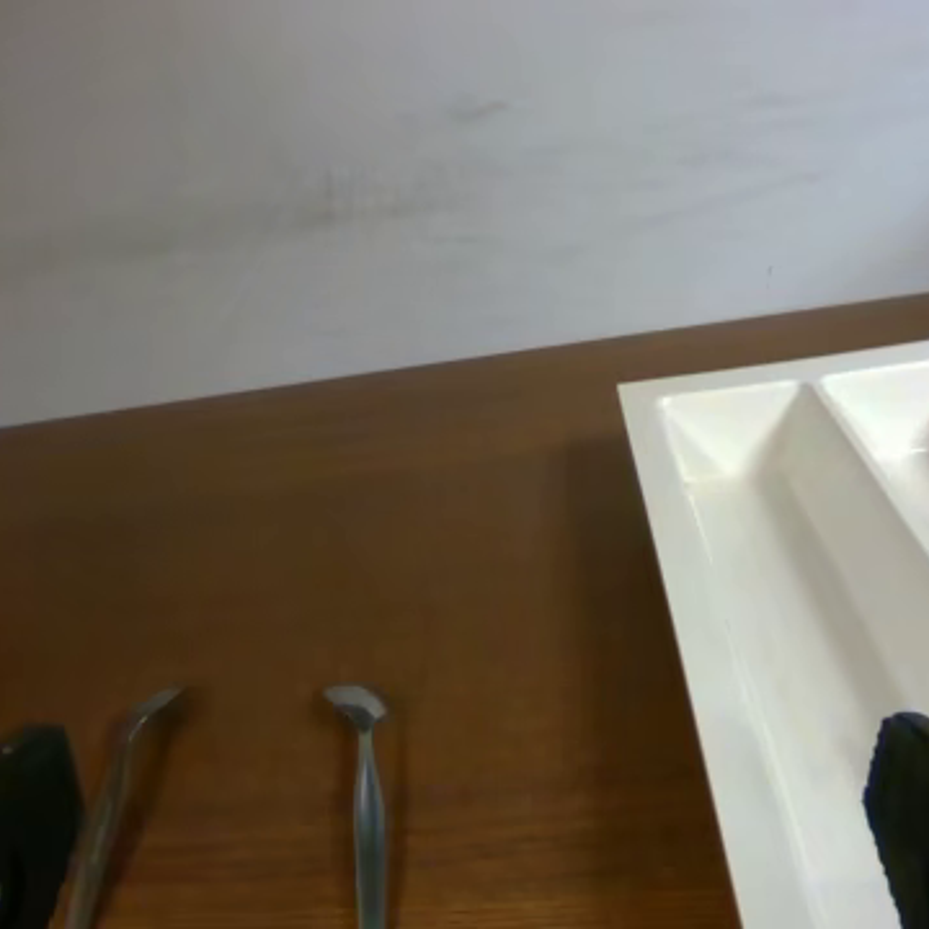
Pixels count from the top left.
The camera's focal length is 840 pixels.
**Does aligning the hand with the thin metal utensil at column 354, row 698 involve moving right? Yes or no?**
no

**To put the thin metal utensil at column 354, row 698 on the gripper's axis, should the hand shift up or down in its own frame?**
Shift down.

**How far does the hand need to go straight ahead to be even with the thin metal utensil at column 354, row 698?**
Around 19 cm to go.

